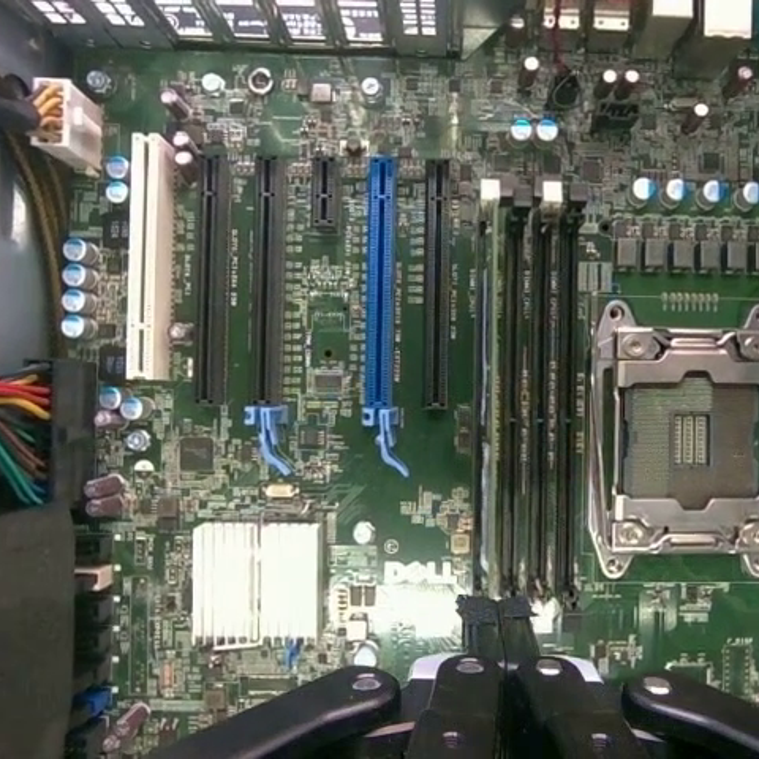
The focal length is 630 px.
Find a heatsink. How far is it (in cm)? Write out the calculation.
Position in the image: (256, 576)
Edges: (193, 585), (321, 585)
Apparent size = 321 − 193 = 128 px
True size ≈ 4.5 cm
Depth = focal length × true size / apparent size = 630 × 4.5 / 128 = 22.1 cm
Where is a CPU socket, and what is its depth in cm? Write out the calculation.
Position in the image: (693, 459)
Edges: (694, 330), (696, 553)
Apparent size = √((696 − 694)² + (553 − 330)²) = 223 px
True size ≈ 8.3 cm
Depth = focal length × true size / apparent size = 630 × 8.3 / 223 = 23.4 cm
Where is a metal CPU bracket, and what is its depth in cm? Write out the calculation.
Position in the image: (633, 354)
Edges: (693, 329), (693, 552)
Apparent size = 552 − 329 = 223 px
True size ≈ 8.3 cm
Depth = focal length × true size / apparent size = 630 × 8.3 / 223 = 23.4 cm
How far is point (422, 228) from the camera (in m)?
0.23
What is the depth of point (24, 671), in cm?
18.1
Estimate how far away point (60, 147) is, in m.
0.21
